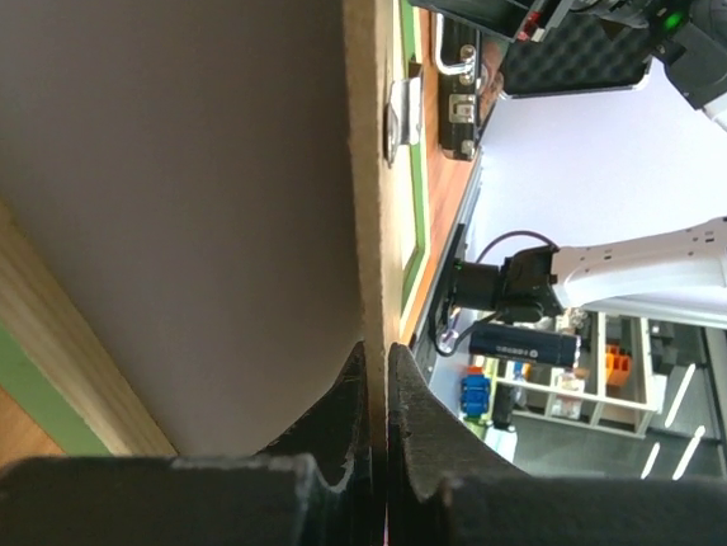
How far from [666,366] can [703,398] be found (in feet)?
1.203

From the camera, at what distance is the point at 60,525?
3.2cm

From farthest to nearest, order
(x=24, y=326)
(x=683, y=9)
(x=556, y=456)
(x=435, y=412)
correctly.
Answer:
1. (x=556, y=456)
2. (x=683, y=9)
3. (x=24, y=326)
4. (x=435, y=412)

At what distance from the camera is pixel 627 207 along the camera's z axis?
0.934 meters

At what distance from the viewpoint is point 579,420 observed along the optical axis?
13.721 ft

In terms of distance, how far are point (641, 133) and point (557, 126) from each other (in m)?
0.128

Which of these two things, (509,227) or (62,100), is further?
(509,227)

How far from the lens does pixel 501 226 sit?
103.8 centimetres

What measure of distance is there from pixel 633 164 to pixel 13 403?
3.073 feet

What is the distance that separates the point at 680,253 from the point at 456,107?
0.289m

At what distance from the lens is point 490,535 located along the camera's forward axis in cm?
3.1

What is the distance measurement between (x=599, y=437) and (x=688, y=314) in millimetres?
3630

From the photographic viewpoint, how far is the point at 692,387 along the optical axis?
433.2 cm

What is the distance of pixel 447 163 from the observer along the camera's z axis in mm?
643

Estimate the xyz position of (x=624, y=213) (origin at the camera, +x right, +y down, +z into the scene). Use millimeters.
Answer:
(458, -103, 943)

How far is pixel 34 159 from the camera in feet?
0.440

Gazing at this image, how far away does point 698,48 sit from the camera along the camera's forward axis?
39.6 cm

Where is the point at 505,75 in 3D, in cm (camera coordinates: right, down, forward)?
(19.0, -26.4, 73.0)

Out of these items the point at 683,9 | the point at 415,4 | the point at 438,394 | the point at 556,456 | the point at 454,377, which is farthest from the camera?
the point at 556,456

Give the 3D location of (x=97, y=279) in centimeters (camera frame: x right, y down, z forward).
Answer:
(-7.5, 0.2, 15.6)

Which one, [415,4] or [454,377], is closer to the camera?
[415,4]

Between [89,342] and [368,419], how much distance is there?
0.104m
